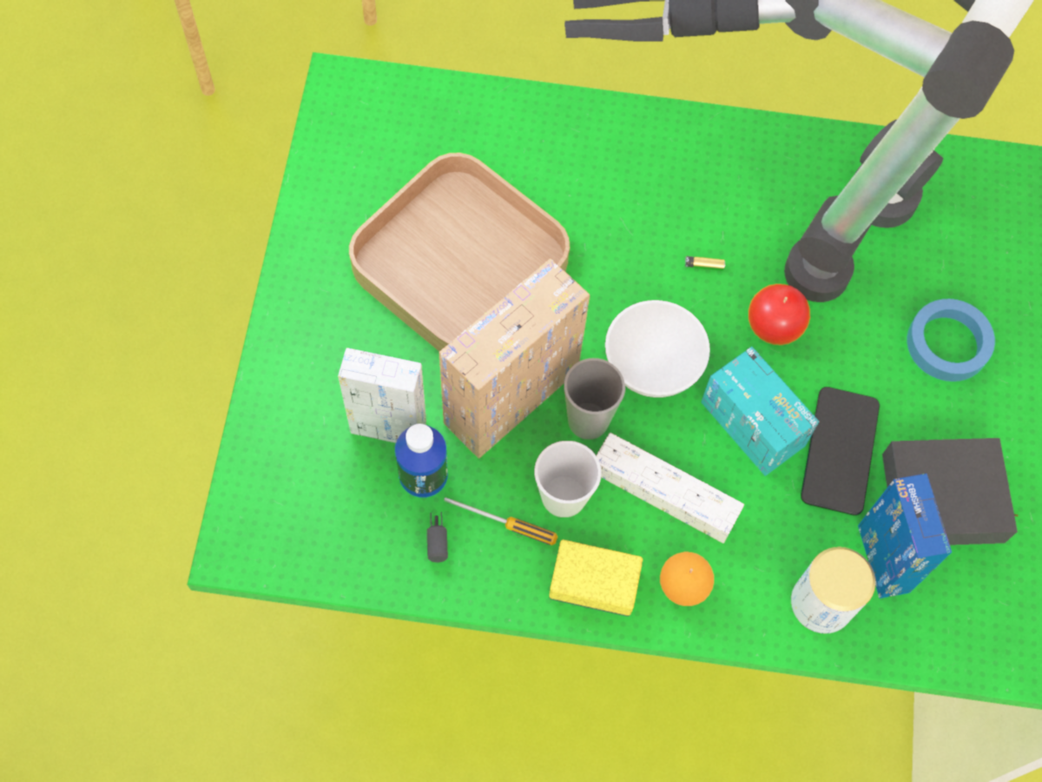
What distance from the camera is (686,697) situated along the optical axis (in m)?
2.517

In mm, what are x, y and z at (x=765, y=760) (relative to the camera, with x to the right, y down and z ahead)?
(423, 640, 2477)

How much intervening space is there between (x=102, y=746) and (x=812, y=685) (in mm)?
1241

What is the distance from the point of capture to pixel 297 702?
249.6 centimetres

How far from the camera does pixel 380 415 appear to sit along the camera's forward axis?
5.559ft

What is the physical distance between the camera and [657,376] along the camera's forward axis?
1.808 m

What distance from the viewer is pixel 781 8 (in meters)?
1.654

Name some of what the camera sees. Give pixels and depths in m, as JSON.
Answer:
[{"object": "sponge", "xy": [596, 578], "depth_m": 1.664}, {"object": "charger", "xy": [437, 541], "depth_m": 1.686}]

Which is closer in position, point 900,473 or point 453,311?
point 900,473

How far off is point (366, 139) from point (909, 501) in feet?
2.852

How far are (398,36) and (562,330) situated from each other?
161.3cm

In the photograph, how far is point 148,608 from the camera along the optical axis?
2555mm

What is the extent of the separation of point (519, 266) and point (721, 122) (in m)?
0.359

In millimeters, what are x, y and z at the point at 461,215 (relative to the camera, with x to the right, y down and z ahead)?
(-79, -233, 1895)

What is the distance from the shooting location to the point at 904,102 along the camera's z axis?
119.32 inches

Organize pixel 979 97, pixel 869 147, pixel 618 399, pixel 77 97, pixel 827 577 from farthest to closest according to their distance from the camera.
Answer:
pixel 77 97
pixel 869 147
pixel 618 399
pixel 827 577
pixel 979 97

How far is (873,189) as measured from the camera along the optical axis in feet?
5.318

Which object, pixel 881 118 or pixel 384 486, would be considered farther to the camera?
pixel 881 118
